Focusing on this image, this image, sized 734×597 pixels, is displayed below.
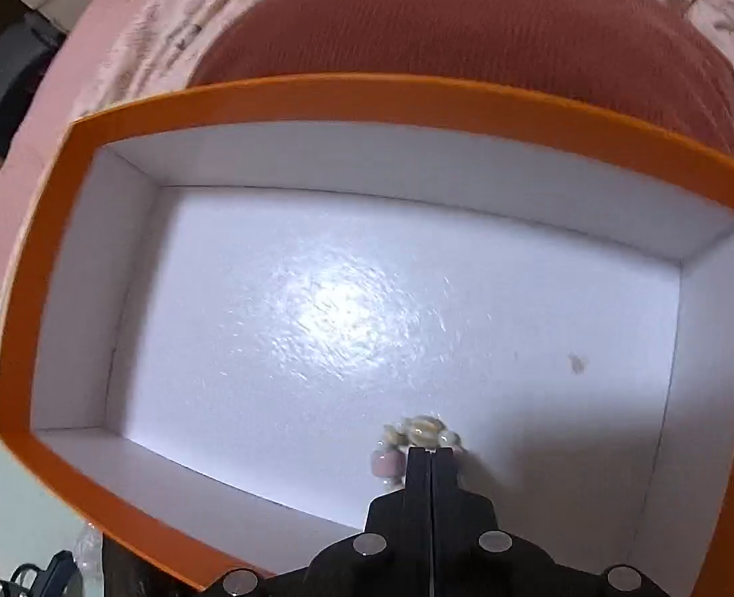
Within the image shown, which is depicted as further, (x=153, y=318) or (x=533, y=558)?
(x=153, y=318)

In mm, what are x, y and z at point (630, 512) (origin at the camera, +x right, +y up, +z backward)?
(100, -80, -118)

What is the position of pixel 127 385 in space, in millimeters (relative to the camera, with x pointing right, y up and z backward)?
(-127, -40, -187)

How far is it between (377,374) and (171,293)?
0.112 meters

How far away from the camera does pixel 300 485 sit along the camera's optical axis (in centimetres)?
15.3

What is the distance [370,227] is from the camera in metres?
0.168

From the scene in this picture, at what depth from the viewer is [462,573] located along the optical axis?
0.065 m

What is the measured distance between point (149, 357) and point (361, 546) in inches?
6.26

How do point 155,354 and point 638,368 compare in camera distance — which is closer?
point 638,368

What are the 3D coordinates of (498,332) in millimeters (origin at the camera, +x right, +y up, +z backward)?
(48, -12, -146)

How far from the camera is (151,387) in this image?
0.182 m

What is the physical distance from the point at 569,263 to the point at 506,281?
0.026 meters

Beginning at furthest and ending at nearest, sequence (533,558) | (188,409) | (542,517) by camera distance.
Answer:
(188,409)
(542,517)
(533,558)

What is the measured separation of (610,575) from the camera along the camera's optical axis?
0.175 ft

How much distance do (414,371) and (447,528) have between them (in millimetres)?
76

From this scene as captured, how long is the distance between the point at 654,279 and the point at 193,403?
205 millimetres

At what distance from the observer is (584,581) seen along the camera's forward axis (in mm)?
55

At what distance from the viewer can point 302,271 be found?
0.563 ft

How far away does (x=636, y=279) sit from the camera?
0.447 feet

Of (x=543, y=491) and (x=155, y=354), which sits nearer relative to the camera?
(x=543, y=491)

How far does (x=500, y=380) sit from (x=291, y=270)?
0.314 feet

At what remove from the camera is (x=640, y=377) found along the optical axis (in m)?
0.128

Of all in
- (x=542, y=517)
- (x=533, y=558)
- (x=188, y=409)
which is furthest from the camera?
(x=188, y=409)
